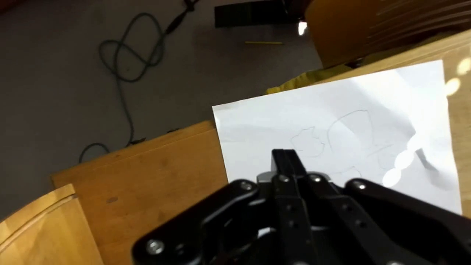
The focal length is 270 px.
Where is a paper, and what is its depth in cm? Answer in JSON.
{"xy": [349, 138], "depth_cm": 34.6}
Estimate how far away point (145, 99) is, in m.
1.250
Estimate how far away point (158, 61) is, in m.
1.212
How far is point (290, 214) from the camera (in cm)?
9.5
